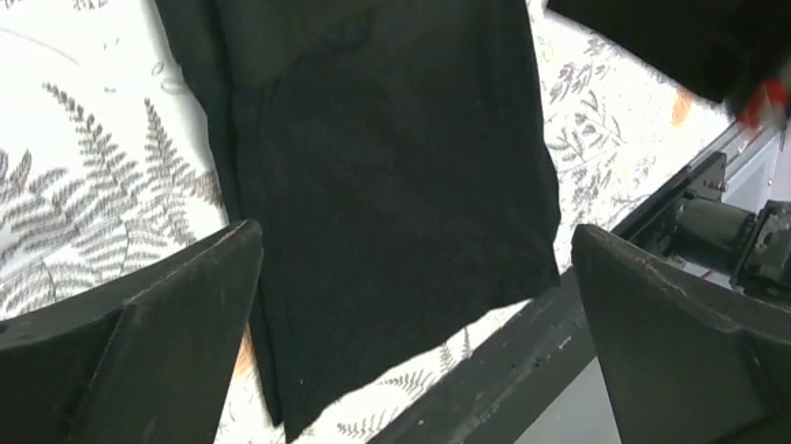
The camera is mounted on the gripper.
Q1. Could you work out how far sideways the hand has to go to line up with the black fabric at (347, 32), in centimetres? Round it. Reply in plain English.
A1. The side offset from the fingertips to the black fabric at (347, 32) works out to 3 centimetres to the left.

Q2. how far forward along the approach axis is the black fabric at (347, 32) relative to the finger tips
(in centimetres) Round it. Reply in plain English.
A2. The forward offset of the black fabric at (347, 32) from the gripper's fingertips along the approach axis is 10 centimetres.

